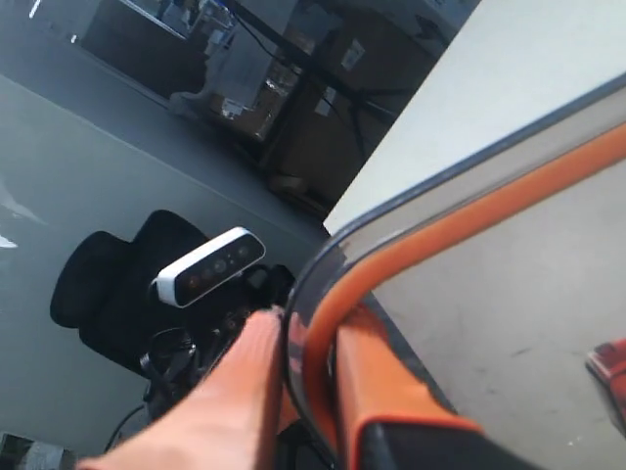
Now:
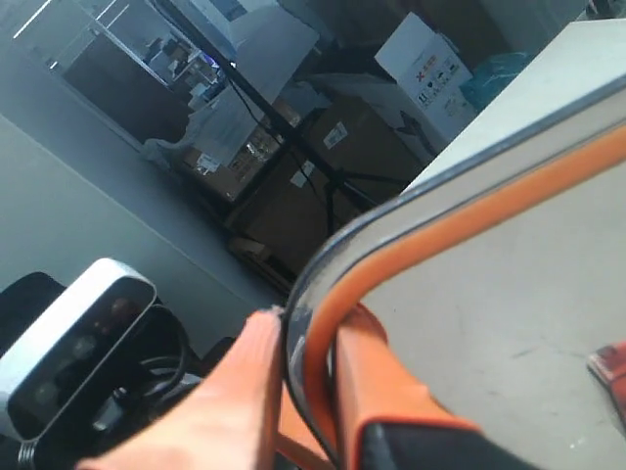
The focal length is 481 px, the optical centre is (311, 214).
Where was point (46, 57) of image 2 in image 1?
[64, 31]
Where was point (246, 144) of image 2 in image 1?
[266, 81]
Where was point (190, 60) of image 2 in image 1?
[201, 7]
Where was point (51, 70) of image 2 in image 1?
[72, 43]
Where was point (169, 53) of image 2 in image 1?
[180, 4]
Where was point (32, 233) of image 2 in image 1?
[86, 198]
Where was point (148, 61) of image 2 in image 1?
[160, 16]
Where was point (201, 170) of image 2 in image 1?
[227, 115]
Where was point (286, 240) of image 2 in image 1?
[320, 169]
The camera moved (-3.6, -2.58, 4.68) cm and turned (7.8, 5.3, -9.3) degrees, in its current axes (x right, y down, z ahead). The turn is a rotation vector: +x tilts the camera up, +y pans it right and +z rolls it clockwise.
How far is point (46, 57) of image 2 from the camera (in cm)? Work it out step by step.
Same point in image 1: (64, 31)
Lens distortion: small
Corrected for the turn = (64, 31) rotated by (-7.8, -5.3, 9.3) degrees = (47, 55)
Shift in y = 55 - 57 = -2 px, too small to triangulate
Estimated depth ~ 236.1 cm
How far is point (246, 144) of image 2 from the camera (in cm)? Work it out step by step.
Same point in image 1: (266, 81)
Lens distortion: small
Corrected for the turn = (266, 81) rotated by (-7.8, -5.3, 9.3) degrees = (239, 139)
Shift in x = 239 - 246 = -7 px, too small to triangulate
Estimated depth ~ 189.9 cm
